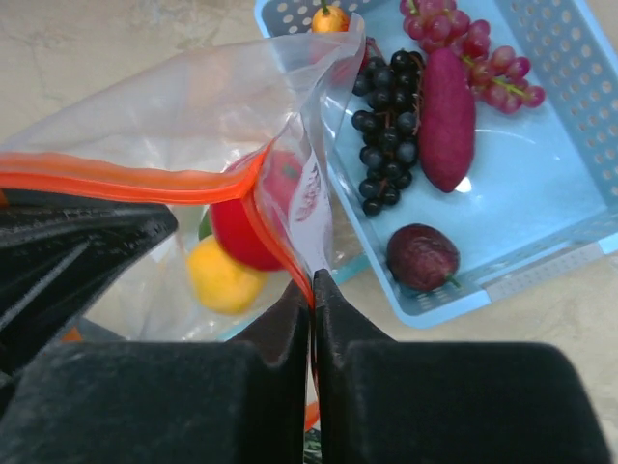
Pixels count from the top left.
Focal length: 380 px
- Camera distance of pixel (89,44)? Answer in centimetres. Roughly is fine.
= 44
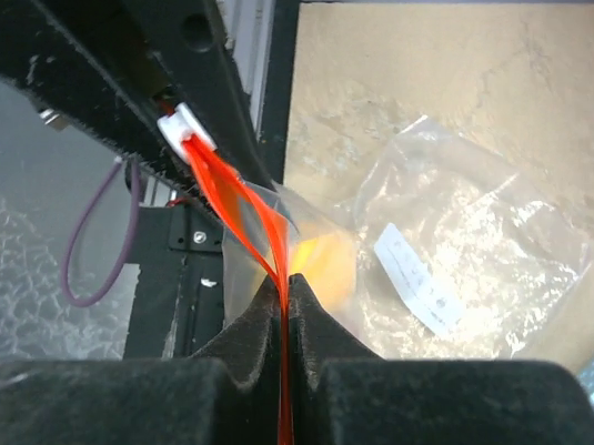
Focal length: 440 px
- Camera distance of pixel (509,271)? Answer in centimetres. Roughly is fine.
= 43
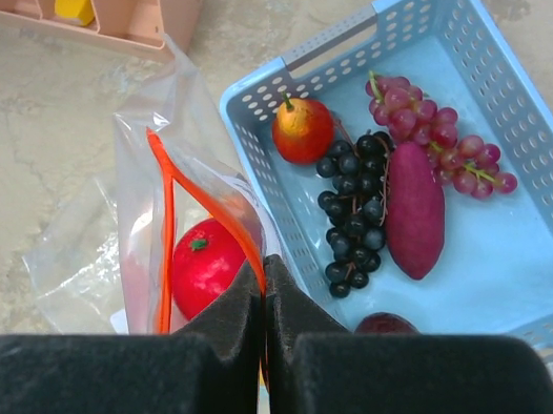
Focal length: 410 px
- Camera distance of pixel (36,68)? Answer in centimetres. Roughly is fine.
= 50
